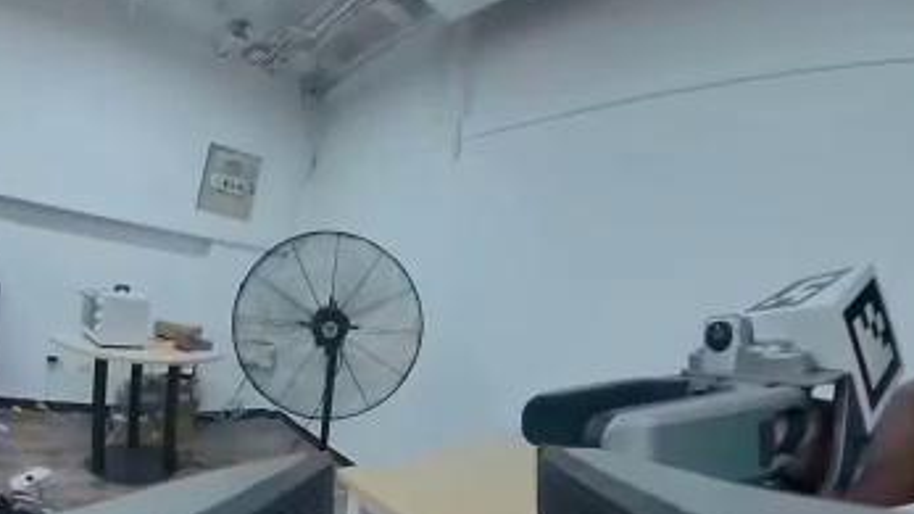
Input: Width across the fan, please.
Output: ~2.6 ft
